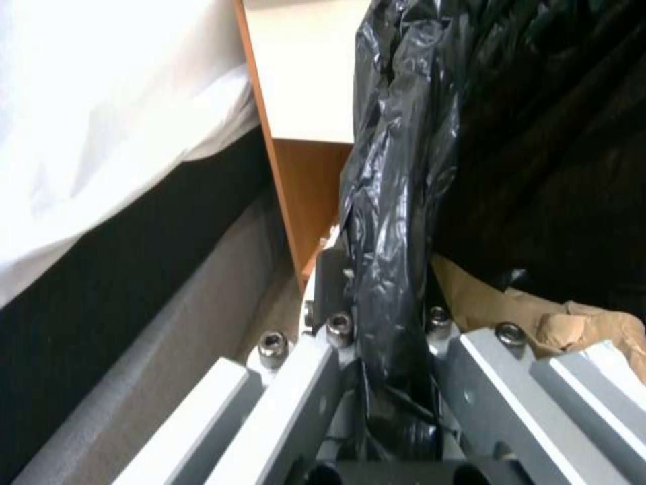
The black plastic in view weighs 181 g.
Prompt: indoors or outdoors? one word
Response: Indoors

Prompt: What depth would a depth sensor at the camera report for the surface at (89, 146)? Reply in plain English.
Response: About 296 millimeters.

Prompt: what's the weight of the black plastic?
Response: The black plastic weighs 181 g.

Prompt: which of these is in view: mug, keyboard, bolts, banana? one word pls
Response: Bolts

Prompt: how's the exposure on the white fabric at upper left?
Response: Overexposed, blown out

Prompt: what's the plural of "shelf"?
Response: The plural of "shelf" is "shelves".

